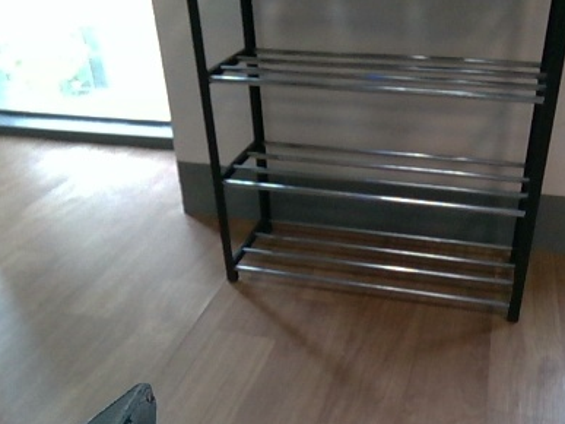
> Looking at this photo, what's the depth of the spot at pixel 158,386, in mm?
around 825 mm
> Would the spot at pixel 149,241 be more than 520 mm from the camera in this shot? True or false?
true
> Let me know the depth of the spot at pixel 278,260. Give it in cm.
around 110.0 cm
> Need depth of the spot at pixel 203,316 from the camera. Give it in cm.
around 96.1 cm
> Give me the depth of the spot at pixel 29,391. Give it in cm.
around 84.3 cm
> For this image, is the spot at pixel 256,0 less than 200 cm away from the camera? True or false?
true
